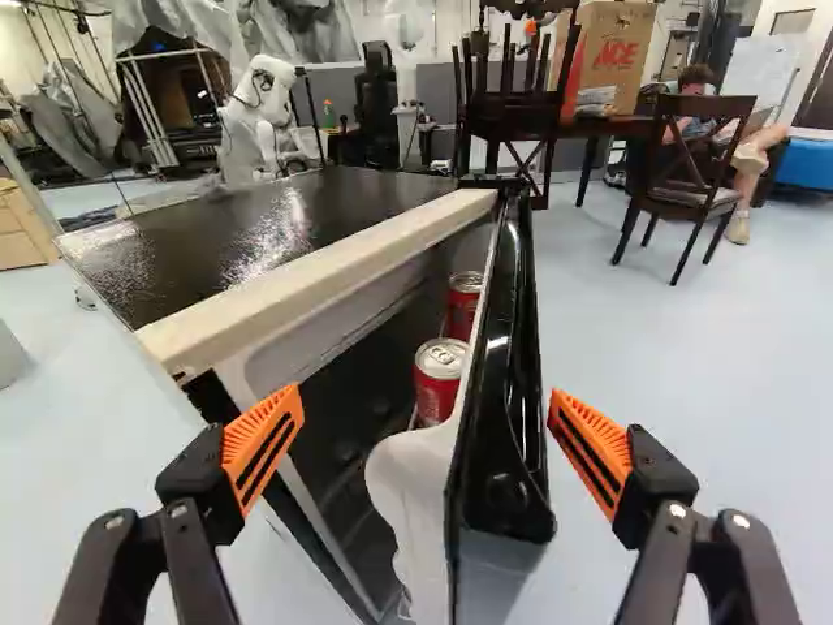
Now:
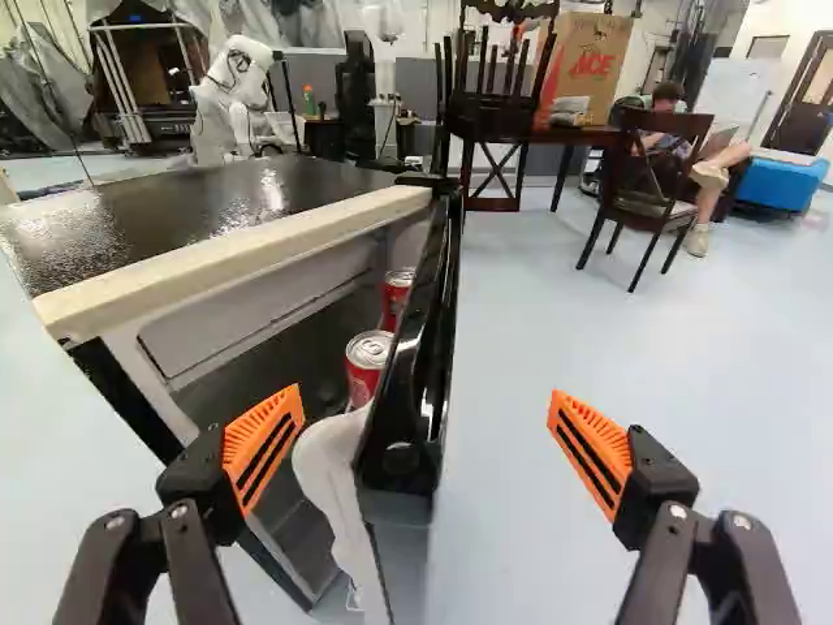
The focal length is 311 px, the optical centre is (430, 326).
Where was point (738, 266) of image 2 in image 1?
[785, 252]
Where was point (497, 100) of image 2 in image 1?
[521, 98]
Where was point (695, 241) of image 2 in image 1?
[735, 228]
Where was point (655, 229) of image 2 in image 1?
[697, 219]
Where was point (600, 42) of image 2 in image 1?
[623, 30]
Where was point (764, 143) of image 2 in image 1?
[795, 122]
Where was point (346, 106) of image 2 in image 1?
[367, 116]
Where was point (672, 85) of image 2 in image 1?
[697, 68]
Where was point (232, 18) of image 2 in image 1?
[251, 40]
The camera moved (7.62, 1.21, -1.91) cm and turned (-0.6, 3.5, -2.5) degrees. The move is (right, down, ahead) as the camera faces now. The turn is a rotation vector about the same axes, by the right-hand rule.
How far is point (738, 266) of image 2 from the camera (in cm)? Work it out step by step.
In image 1: (785, 252)
Lens distortion: too large to triangulate
Depth ≈ 221.7 cm
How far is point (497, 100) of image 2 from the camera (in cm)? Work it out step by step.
In image 1: (521, 98)
Lens distortion: small
Without the rotation = (521, 98) rotated by (0.6, -3.5, 2.5) degrees = (511, 101)
Disparity in x = 511 − 497 = 14 px
Pixels from centre = 511 − 430 = 81 px
Depth = (focal length × move right − pixels from centre × move ahead) / disparity = (311 × 7.62 − 81 × (-1.91)) / 14 = (2369.82 − (-154.71)) / 14 = 2524.53 / 14 = 180.3 cm
